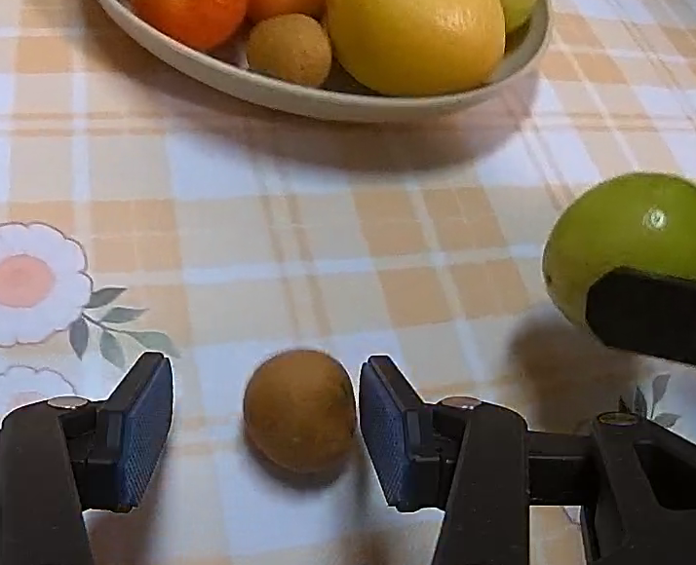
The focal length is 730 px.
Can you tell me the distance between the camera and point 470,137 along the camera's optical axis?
0.852 feet

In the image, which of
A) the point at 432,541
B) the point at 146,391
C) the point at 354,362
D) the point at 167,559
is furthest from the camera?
the point at 354,362

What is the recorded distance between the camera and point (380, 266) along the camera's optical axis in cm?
21.8

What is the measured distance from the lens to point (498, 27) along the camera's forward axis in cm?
23.6

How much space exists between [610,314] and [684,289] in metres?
0.020

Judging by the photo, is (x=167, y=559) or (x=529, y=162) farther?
(x=529, y=162)

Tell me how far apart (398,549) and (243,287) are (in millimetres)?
83

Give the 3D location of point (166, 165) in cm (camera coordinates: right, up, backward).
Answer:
(-5.5, 3.6, -21.6)

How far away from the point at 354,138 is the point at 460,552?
18.8 cm

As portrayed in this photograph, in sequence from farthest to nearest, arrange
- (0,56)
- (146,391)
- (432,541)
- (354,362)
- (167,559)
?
(0,56), (354,362), (432,541), (167,559), (146,391)

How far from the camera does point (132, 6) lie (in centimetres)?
21.8

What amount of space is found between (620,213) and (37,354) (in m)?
0.148

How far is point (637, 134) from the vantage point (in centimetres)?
29.2

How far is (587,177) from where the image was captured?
0.267 m

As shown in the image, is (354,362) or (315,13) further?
(315,13)

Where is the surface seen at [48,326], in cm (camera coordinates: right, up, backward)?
(-7.7, -1.3, -17.7)

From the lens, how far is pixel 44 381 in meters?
0.169

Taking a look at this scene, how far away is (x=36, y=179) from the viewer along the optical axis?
0.199 meters

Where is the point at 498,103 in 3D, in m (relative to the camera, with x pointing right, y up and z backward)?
(0.060, 0.069, -0.276)

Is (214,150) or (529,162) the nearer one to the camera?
(214,150)

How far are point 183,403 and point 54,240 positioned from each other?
0.060 metres

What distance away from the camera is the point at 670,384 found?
0.225m

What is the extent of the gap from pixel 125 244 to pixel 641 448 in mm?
150
